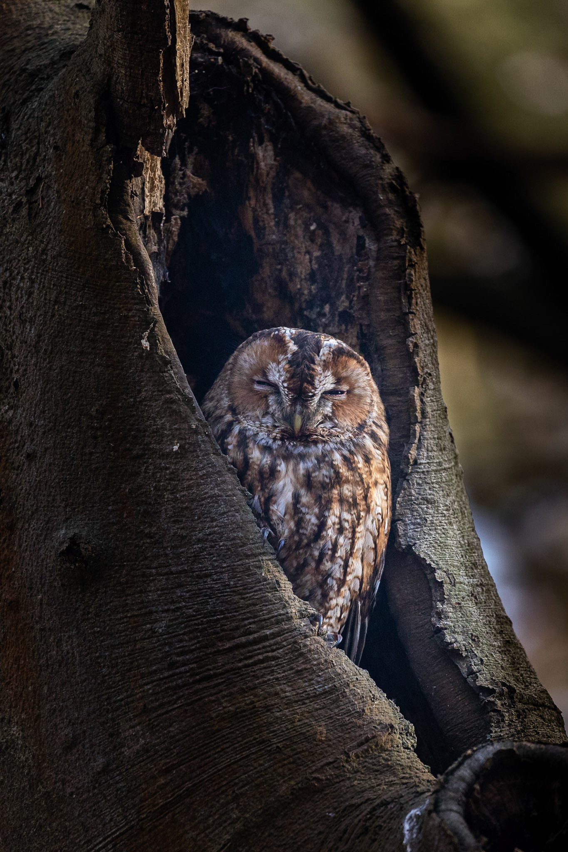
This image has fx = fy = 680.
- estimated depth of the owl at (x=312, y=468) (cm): 65.7
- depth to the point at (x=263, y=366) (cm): 67.5
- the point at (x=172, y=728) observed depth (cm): 40.4
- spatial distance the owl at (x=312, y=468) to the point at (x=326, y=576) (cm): 10.6
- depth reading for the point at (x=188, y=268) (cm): 75.5
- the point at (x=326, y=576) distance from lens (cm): 65.5
